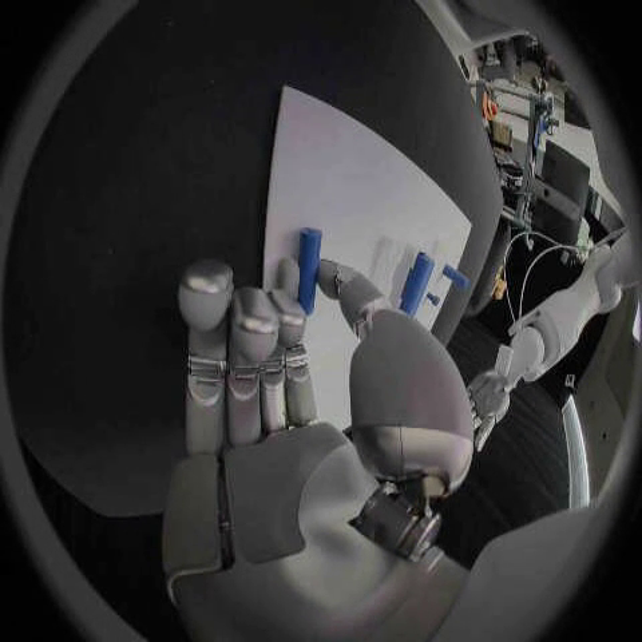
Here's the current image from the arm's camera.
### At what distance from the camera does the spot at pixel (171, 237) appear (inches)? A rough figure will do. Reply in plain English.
The spot at pixel (171, 237) has a depth from the camera of 3 in.

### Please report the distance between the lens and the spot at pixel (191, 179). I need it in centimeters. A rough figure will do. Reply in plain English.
The camera is separated from the spot at pixel (191, 179) by 8 cm.

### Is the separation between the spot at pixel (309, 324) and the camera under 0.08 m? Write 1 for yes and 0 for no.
0

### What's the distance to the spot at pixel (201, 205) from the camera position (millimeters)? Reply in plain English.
The spot at pixel (201, 205) appears at a camera distance of 85 mm.

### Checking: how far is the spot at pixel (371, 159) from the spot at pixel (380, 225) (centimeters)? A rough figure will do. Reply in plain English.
The actual distance between the spot at pixel (371, 159) and the spot at pixel (380, 225) is close to 5 cm.

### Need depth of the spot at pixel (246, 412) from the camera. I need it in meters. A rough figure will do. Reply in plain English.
Seen from the camera, the spot at pixel (246, 412) lies at a depth of 0.08 m.

